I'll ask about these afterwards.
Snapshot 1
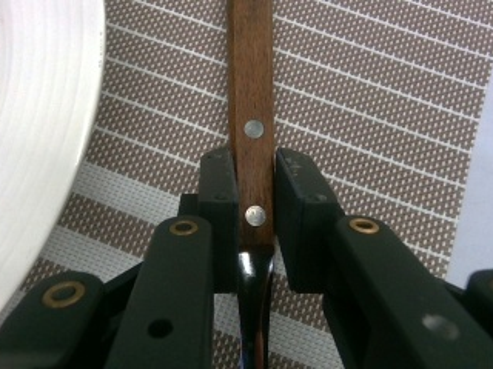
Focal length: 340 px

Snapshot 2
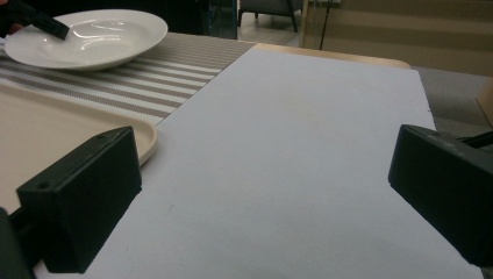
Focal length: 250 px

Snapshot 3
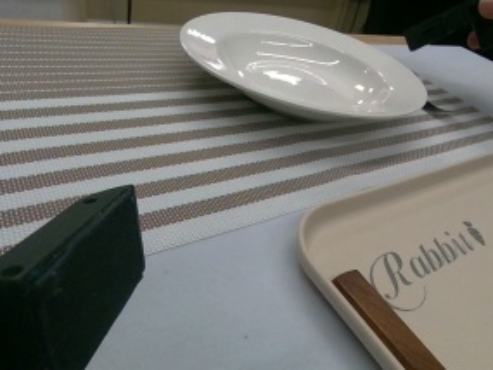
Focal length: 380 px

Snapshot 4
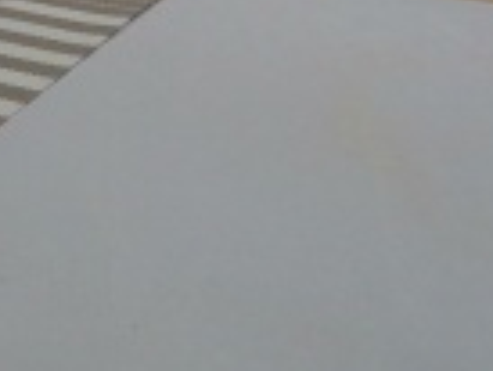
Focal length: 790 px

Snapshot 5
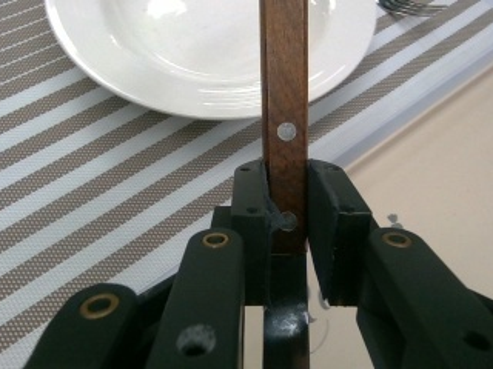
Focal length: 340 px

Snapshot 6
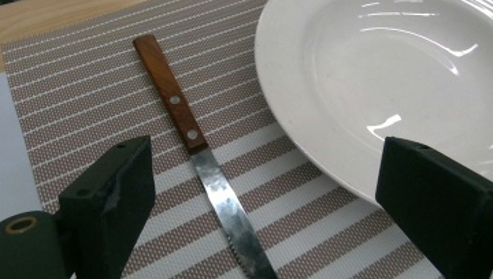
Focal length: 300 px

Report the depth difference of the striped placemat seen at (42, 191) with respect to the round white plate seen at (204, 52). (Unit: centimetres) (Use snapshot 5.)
I'd say -3.8 cm.
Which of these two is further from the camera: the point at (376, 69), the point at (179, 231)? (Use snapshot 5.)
That's the point at (376, 69).
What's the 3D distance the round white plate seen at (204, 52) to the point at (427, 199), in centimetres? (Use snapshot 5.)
Roughly 17.8 cm.
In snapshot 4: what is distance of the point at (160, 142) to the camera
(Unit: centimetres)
Somewhere near 27.2 cm.
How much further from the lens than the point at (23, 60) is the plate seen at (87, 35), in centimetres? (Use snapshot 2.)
by 12.5 cm
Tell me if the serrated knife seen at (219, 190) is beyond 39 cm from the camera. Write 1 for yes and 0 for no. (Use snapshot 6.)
0
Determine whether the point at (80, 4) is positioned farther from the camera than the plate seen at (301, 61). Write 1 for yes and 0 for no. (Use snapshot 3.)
1
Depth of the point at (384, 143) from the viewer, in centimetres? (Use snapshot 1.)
Roughly 11.9 cm.
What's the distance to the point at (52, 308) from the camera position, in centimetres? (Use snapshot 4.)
Somewhere near 19.9 cm.
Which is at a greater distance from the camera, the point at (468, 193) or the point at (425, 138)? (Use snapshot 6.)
The point at (425, 138).
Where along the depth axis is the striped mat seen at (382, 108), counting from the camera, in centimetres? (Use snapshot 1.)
Roughly 12.2 cm from the viewpoint.
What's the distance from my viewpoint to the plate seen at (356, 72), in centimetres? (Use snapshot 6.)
Roughly 21.7 cm.
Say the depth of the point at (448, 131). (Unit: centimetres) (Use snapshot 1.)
12.2 cm.
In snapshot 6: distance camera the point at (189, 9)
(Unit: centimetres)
It's roughly 24.4 cm from the lens.
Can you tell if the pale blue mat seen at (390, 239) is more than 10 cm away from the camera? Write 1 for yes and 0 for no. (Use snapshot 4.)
1
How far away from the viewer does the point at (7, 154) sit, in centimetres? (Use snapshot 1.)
About 8.1 cm from the camera.
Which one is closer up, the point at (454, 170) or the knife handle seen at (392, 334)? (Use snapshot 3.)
Closer: the knife handle seen at (392, 334)
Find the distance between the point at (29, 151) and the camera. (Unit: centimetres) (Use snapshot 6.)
17.7 cm, roughly.
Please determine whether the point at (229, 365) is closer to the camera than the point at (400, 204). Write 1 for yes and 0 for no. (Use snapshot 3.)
1
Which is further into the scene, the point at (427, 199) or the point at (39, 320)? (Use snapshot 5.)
I think the point at (427, 199).
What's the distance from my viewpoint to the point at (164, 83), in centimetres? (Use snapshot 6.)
Looks like 19.6 cm.
